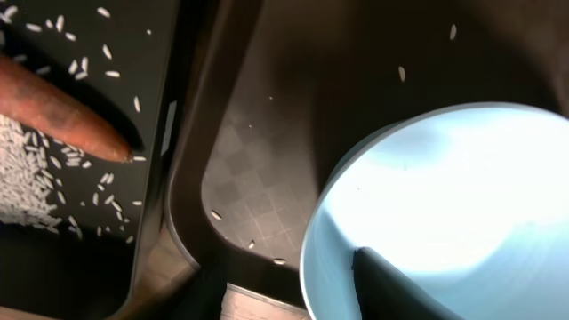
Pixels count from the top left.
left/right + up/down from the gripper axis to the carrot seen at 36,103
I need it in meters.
0.102 meters left and 0.041 meters up.
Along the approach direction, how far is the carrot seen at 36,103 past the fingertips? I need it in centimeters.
About 4.5 centimeters.
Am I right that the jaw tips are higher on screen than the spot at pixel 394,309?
Yes.
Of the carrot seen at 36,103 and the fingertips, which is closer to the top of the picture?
The carrot seen at 36,103.
